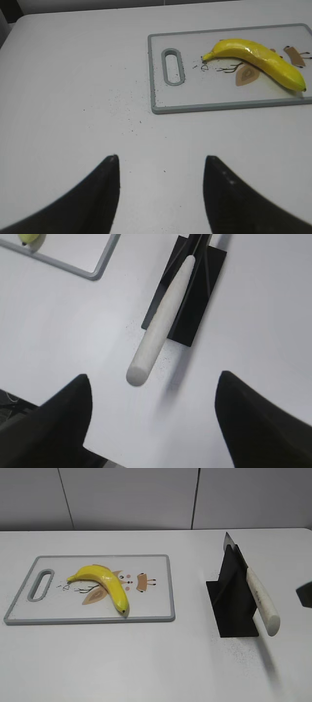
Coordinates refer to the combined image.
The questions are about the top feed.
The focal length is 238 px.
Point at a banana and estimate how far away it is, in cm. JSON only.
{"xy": [258, 59], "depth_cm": 43.8}
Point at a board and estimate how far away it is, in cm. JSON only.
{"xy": [195, 105], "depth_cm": 41.8}
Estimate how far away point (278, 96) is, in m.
0.41
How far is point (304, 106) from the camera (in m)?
0.40
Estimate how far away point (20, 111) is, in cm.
44.5
